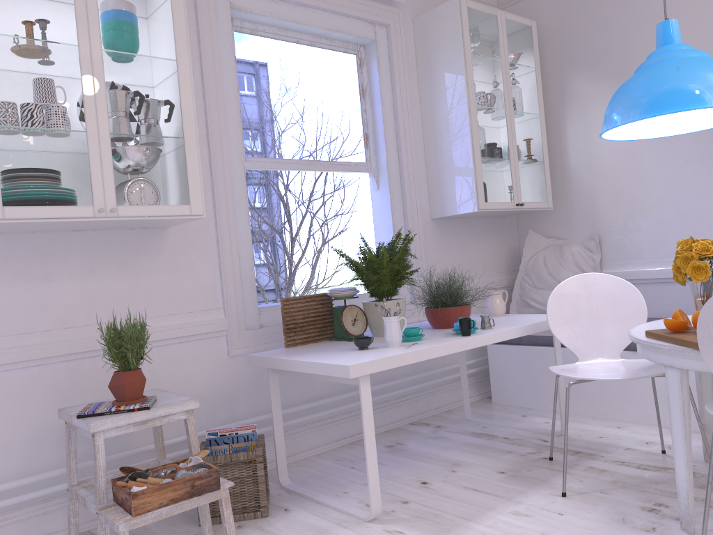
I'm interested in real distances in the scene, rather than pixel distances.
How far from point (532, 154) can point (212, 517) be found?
9.84ft

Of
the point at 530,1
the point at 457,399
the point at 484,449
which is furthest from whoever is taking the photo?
the point at 530,1

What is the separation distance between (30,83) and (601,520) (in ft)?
8.34

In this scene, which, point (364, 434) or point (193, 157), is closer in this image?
point (364, 434)

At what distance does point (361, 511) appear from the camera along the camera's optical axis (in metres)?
2.43

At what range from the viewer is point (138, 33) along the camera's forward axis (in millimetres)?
2444

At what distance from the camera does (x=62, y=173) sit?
7.32ft

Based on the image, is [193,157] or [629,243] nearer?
[193,157]

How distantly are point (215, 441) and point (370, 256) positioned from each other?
1066 mm

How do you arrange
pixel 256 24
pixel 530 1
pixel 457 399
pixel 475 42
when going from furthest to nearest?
pixel 530 1, pixel 457 399, pixel 475 42, pixel 256 24

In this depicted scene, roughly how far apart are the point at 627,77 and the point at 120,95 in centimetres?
312

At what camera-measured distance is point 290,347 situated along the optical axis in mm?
2916

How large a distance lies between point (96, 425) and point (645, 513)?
1948 millimetres

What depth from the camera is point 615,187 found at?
406cm

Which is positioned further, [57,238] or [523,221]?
[523,221]

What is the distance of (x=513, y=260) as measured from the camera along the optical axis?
4599 mm

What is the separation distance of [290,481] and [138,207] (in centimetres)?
140

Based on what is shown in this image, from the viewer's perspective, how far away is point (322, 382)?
11.2 feet

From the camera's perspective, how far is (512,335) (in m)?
2.88

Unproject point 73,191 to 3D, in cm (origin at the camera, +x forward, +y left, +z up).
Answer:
(225, 103, 28)

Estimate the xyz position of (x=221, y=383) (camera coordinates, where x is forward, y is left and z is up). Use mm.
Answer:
(3022, 663, -567)

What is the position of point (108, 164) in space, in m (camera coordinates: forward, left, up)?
(2.34, 0.94, 0.39)

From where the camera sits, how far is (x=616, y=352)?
2795 millimetres
